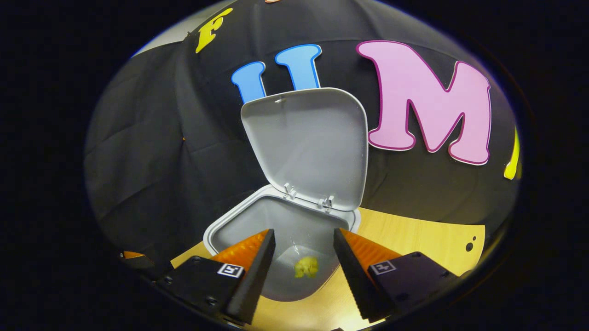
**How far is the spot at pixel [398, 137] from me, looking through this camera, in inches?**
around 11 inches

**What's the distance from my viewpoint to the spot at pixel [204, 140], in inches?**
around 20 inches

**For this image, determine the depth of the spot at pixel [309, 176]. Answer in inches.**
around 9 inches

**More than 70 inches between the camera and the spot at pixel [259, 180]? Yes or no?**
no

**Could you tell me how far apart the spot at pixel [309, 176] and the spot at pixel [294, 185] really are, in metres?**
around 0.05 metres

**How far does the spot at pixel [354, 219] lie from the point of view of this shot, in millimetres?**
around 209 millimetres

